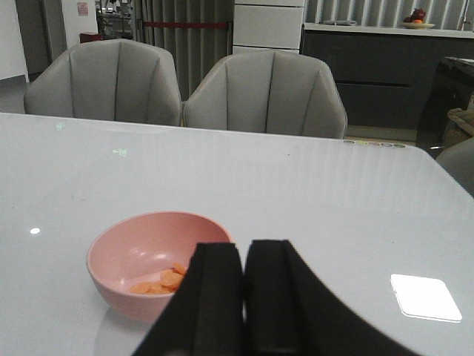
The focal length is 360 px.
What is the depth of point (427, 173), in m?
0.70
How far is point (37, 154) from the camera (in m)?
0.70
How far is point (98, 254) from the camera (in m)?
0.35
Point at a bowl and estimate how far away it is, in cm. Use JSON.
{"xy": [133, 251], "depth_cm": 38.6}
